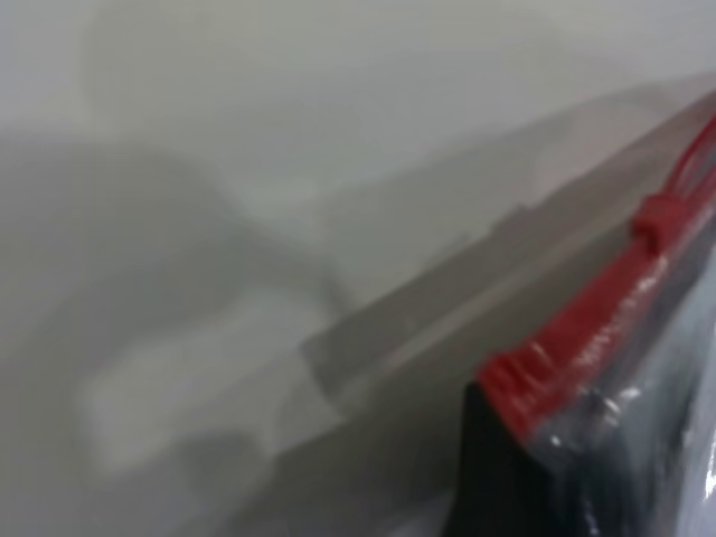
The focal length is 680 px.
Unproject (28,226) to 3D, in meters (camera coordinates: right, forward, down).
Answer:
(-0.046, 0.095, -0.007)

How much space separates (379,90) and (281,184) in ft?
0.09

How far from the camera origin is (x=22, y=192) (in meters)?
0.10

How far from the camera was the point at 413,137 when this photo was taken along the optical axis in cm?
13.4

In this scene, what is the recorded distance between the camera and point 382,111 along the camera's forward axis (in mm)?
130

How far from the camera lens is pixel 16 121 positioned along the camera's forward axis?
0.310 ft

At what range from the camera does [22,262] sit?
94 mm

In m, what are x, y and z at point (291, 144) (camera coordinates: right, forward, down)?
(-0.013, 0.120, -0.023)

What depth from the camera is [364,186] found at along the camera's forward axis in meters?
0.13

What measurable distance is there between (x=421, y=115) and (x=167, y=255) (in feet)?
0.19

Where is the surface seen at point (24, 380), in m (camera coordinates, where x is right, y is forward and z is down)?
(-0.046, 0.094, 0.014)

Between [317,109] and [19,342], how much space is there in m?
0.06

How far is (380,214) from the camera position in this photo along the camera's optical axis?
5.08 inches

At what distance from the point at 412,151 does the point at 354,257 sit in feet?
0.08

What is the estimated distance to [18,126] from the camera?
0.10 meters

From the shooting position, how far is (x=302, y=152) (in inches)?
4.77
